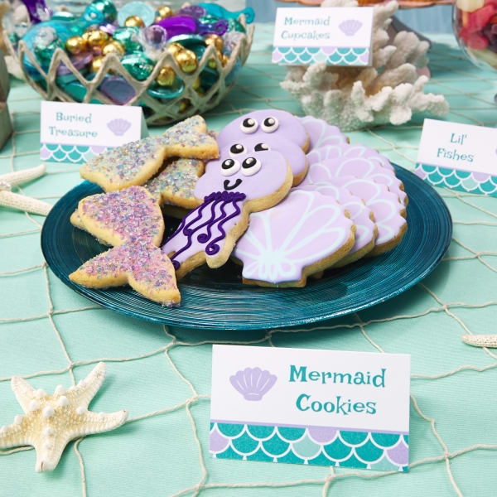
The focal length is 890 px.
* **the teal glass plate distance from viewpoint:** 21 inches
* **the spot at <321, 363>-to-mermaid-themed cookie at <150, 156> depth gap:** 6 inches
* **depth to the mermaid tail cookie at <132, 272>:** 21 inches
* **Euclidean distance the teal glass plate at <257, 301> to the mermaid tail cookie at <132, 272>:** 3 inches
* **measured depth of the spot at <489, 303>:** 23 inches
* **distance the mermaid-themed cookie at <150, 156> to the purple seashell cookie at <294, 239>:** 5 inches
